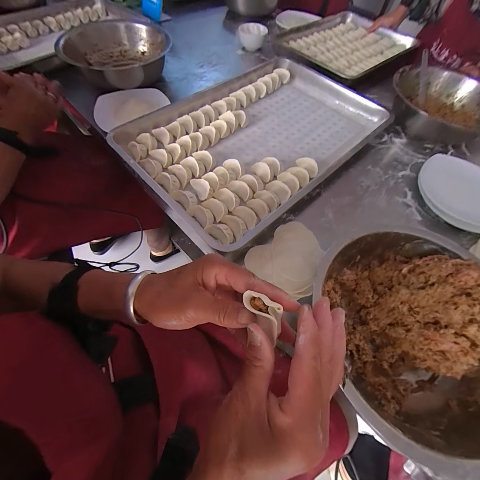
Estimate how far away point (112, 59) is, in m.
0.607
